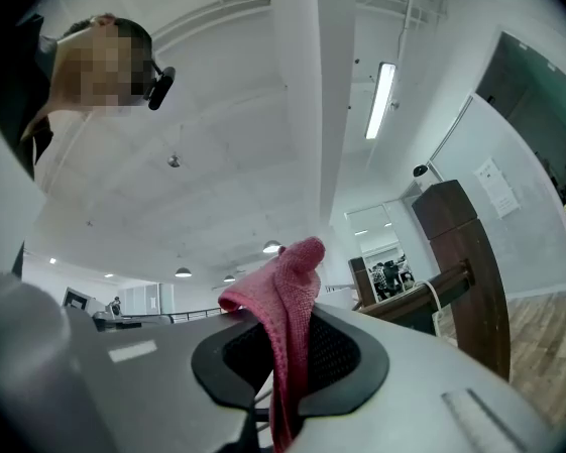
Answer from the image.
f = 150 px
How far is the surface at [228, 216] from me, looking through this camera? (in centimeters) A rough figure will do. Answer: 405 centimetres.
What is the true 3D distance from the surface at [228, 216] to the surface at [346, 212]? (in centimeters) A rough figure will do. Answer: 299 centimetres.
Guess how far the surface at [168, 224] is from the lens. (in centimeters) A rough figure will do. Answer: 369 centimetres.
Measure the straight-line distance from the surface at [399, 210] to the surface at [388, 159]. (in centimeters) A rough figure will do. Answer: 106 centimetres.
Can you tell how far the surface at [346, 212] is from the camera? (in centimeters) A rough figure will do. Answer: 277 centimetres.
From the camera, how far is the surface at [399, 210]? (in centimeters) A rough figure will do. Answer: 257 centimetres.
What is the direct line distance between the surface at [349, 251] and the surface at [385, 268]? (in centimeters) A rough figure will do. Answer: 164 centimetres.
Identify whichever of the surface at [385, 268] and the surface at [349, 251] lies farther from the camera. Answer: The surface at [385, 268].
